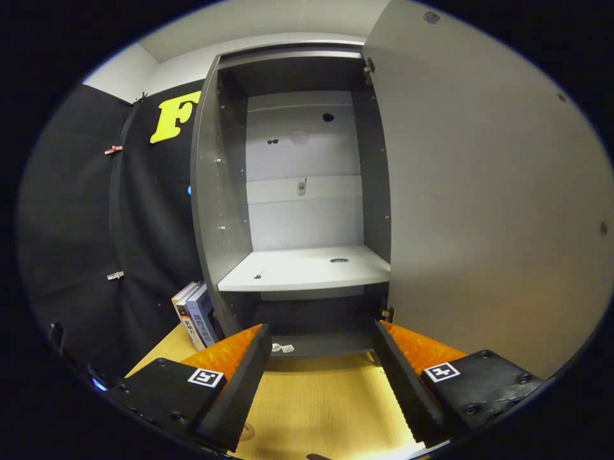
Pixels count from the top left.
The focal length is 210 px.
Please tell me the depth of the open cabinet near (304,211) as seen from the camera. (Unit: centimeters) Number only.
56.1

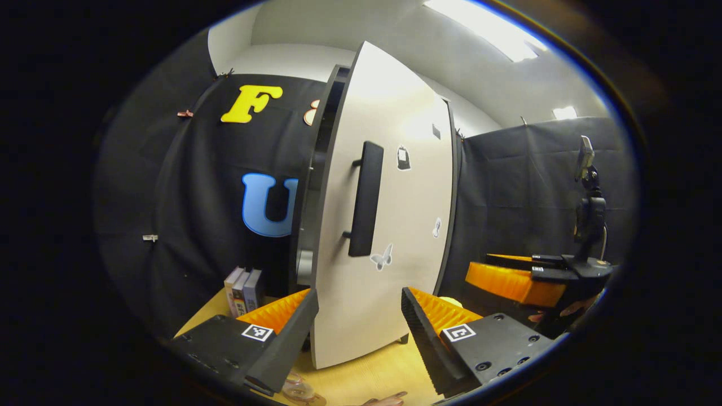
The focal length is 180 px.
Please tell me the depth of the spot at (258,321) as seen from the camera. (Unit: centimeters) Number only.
7.6

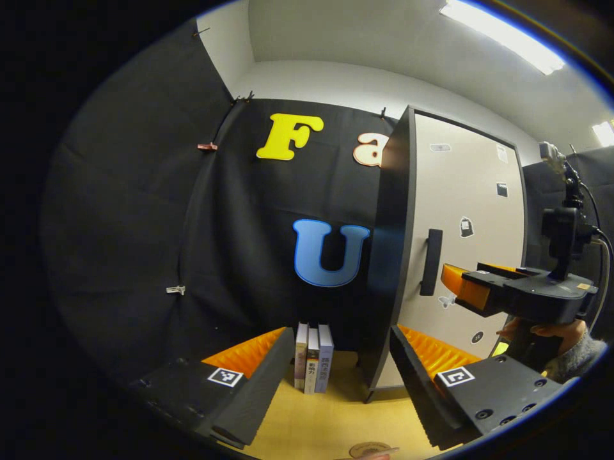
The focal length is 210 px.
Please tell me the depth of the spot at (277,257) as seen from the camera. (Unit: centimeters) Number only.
83.7

